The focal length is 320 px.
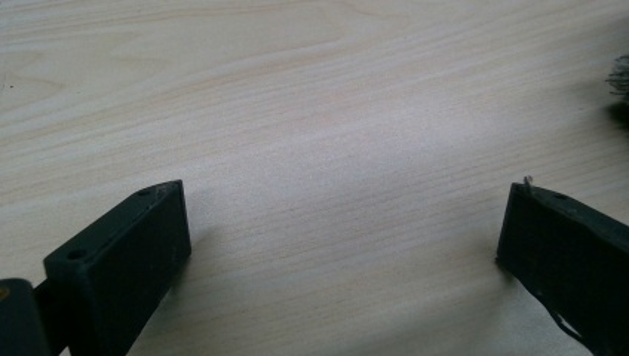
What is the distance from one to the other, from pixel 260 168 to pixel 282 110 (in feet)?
0.08

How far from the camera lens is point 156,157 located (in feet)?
0.38

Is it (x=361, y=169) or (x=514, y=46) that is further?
(x=514, y=46)

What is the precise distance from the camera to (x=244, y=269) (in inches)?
3.89

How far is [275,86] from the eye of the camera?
0.409 ft

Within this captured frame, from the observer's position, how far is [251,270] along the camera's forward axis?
0.10 m

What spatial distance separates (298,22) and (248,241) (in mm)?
96

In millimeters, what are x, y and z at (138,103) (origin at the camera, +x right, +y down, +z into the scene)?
(-67, -29, 123)

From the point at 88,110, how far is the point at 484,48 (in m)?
0.16

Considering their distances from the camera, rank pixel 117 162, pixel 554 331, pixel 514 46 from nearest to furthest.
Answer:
pixel 554 331, pixel 117 162, pixel 514 46

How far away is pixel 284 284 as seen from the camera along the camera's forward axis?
98mm

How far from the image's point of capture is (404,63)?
130 mm

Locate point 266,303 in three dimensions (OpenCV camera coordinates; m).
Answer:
(-0.014, 0.037, 0.095)

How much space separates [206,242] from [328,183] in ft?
0.15

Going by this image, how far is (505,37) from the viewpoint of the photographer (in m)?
0.14

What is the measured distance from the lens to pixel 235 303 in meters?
0.10

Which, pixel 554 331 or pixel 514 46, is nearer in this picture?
pixel 554 331
